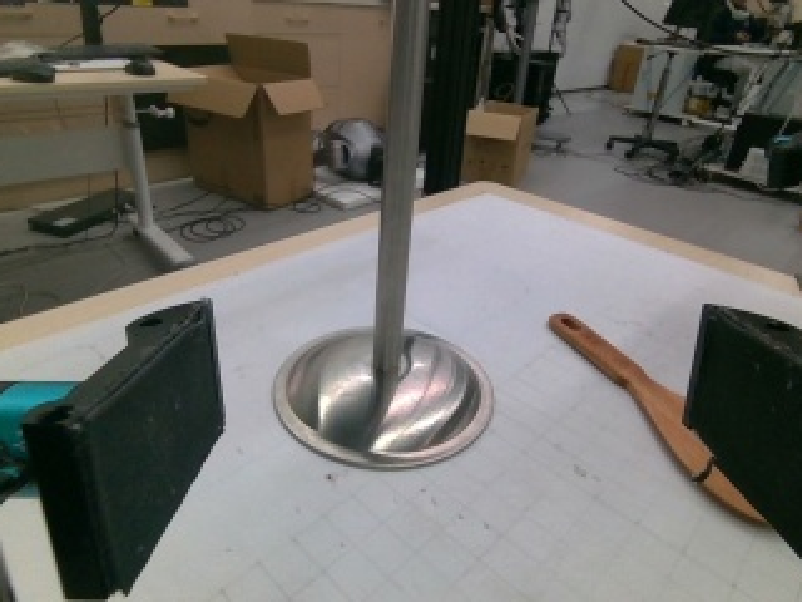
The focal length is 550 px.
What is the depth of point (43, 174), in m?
1.801
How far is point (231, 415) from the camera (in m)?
0.345
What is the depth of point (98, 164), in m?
1.892
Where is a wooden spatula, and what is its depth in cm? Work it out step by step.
Location: (662, 405)
Edges: (570, 314), (763, 521)
Span in pixels = sqrt((763 - 570)^2 + (521 - 314)^2) = 283 px
Physical span: about 20.5 cm
Depth = focal length * physical span / span in pixels = 550 * 20.5 / 283 = 39.8 cm
